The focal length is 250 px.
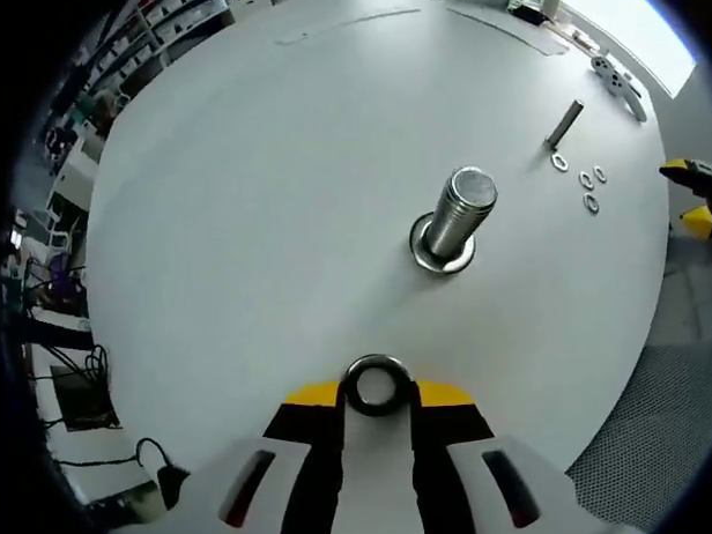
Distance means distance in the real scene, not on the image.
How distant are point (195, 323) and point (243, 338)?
0.045 m

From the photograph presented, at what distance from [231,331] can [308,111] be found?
0.620 ft

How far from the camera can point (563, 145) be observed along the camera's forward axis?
15.1 centimetres

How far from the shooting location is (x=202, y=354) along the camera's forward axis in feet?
0.456

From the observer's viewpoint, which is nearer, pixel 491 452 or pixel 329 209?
pixel 491 452

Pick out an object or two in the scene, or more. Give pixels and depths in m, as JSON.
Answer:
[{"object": "washer", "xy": [376, 384], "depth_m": 0.123}, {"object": "threaded stud", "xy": [457, 213], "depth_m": 0.081}]

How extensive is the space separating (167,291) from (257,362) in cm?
10.4

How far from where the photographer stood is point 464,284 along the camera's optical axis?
0.432ft

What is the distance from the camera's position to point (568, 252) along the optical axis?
0.416 feet

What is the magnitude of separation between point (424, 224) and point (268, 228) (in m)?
0.100

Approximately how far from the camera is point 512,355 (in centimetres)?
11.7

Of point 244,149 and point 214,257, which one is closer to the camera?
point 214,257

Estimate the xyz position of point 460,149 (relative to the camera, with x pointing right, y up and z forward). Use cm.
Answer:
(7.7, 8.9, 15.7)

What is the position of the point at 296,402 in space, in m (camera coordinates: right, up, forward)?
(-0.024, -0.053, 0.084)

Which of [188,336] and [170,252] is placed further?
[170,252]

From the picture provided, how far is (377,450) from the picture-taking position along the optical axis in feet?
0.368

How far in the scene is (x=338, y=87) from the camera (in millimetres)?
192

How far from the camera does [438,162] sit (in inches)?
6.12
